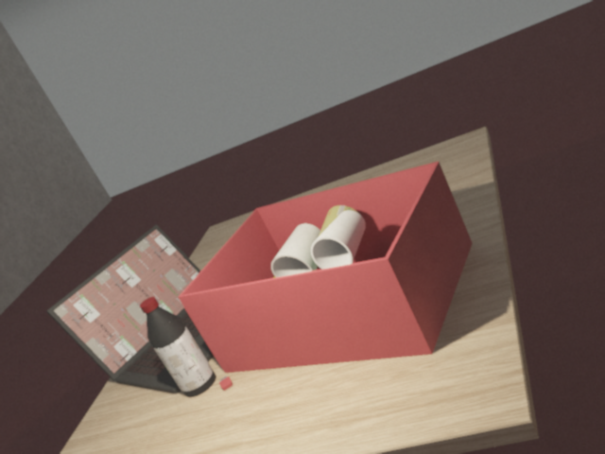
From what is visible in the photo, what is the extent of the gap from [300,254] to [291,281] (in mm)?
165

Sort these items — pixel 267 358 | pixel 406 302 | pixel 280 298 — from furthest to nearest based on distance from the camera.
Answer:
1. pixel 267 358
2. pixel 280 298
3. pixel 406 302

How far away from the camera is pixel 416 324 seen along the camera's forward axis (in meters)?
0.957

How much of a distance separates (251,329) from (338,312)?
0.174m

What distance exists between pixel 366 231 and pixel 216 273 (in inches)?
11.54

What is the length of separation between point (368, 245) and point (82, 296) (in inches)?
23.55

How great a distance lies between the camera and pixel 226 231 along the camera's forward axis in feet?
6.135

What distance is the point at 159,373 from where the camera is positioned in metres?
1.277

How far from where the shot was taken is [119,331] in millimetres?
1389

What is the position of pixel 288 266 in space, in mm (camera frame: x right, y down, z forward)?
(-25, 72, 1237)

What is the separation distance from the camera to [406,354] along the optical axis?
99.4 cm

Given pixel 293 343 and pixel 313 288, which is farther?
pixel 293 343

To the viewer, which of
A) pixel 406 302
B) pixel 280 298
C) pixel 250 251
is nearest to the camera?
pixel 406 302

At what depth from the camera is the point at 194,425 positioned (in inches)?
43.00

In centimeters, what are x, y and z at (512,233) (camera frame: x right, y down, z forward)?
(81.6, 2.4, 259.8)

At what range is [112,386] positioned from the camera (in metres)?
1.348

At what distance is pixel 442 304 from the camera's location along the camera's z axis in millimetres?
1041

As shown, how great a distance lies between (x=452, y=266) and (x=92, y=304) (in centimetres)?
74.5

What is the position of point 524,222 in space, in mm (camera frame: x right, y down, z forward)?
(870, -17, 2628)

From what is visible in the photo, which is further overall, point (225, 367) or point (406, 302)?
point (225, 367)

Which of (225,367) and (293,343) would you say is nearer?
(293,343)

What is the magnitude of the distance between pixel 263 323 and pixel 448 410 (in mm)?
345

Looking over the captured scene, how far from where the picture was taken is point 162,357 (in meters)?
1.143
